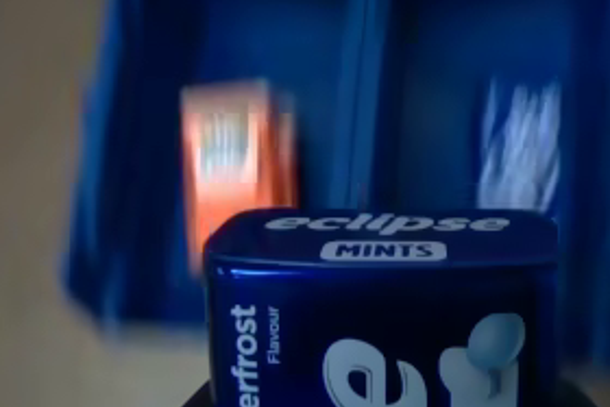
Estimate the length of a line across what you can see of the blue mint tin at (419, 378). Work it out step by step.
Actual span ≈ 3.4 cm
Edge pixels: (213, 377), (553, 380)
Span in pixels = √((553 − 213)² + (380 − 377)²) = 340 px
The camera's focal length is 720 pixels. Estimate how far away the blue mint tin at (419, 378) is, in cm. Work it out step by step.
Depth = focal length × actual span ÷ span in pixels = 720 × 3.4 ÷ 340 = 7.2 cm
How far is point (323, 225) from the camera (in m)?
0.08
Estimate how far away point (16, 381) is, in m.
0.32
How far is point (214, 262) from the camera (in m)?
0.07
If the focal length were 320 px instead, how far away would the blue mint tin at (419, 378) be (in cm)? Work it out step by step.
Depth = focal length × actual span ÷ span in pixels = 320 × 3.4 ÷ 340 = 3.2 cm
